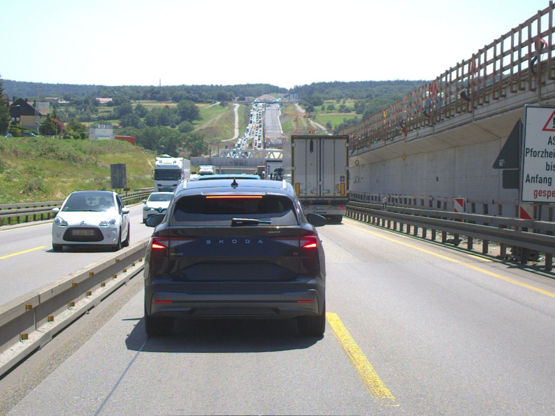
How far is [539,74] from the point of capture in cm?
3383

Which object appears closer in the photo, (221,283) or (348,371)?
(348,371)

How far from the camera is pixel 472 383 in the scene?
9.33m

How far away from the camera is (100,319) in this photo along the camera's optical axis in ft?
45.4

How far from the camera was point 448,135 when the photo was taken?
2097 inches

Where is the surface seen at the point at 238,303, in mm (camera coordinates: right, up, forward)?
(-361, -871, 10927)

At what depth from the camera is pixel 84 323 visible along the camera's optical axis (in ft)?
43.8

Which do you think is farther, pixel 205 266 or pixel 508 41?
pixel 508 41

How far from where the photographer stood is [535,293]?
1751 cm

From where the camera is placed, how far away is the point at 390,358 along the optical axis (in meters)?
10.7

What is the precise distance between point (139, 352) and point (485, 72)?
111ft

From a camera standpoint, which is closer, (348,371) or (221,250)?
(348,371)

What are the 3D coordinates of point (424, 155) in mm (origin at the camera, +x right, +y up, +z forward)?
(8509, 2999, 69057)

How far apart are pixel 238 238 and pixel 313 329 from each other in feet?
4.14

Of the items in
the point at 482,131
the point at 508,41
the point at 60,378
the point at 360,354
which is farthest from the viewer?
the point at 482,131

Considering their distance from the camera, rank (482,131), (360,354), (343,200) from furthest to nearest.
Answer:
(343,200) → (482,131) → (360,354)

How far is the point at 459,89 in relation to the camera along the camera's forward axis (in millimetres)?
48859

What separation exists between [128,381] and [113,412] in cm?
140

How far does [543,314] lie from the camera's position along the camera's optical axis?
14.5 m

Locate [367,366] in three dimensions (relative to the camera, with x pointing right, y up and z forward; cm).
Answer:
(76, -134, 1013)

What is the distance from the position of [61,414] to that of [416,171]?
2575 inches

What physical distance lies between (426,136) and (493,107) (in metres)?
17.7

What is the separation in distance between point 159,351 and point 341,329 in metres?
2.47
